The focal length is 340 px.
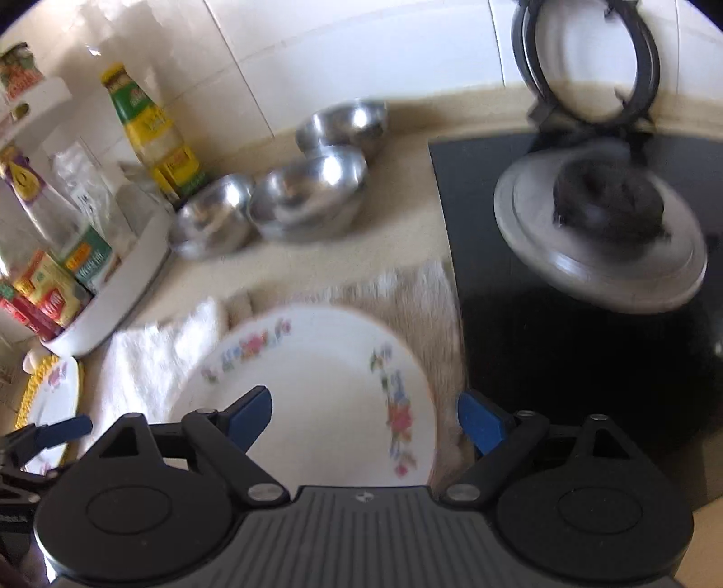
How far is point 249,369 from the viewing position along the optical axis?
0.708ft

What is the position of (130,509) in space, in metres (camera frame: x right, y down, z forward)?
(-0.042, 0.035, 0.042)

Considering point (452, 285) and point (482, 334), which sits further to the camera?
point (452, 285)

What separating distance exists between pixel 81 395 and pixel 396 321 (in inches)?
14.11

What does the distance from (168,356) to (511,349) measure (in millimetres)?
279

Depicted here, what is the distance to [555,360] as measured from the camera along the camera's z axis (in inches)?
6.76

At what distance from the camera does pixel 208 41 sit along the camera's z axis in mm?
286

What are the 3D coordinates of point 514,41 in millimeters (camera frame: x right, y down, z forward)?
(166, -296, 252)

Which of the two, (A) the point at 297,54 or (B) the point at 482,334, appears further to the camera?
(A) the point at 297,54

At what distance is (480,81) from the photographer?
0.333 m

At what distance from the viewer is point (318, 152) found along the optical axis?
11.75 inches

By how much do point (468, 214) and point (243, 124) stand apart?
13.17 inches

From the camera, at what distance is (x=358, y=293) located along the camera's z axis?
24.7 cm

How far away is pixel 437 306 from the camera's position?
0.728ft

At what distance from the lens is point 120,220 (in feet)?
1.118

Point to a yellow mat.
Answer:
(36, 385)

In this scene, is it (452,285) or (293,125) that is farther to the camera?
(293,125)

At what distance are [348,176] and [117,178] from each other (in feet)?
1.296
